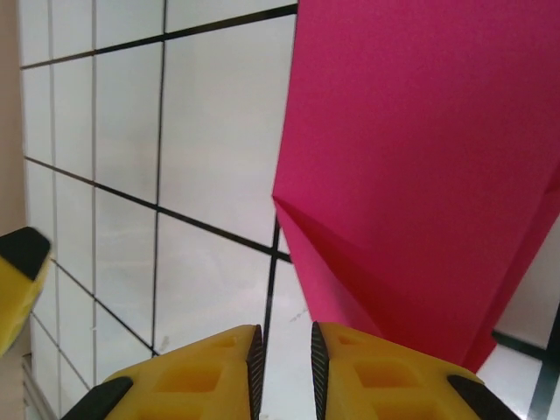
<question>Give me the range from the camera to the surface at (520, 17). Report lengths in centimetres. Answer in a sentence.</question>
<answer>The distance from the camera to the surface at (520, 17) is 8.7 centimetres.</answer>
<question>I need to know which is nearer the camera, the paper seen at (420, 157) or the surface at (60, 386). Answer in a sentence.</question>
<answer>Of the two, the paper seen at (420, 157) and the surface at (60, 386), the one nearest the camera is the paper seen at (420, 157).</answer>
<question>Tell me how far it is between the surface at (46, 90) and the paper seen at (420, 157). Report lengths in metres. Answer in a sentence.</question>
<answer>The distance of the surface at (46, 90) from the paper seen at (420, 157) is about 0.377 metres.</answer>
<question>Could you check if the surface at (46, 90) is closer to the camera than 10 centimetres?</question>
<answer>No.</answer>
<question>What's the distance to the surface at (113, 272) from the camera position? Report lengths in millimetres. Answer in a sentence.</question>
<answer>The camera is separated from the surface at (113, 272) by 269 millimetres.</answer>
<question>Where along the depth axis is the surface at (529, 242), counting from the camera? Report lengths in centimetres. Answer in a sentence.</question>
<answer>From where the picture was taken, the surface at (529, 242) is about 9.0 centimetres away.</answer>
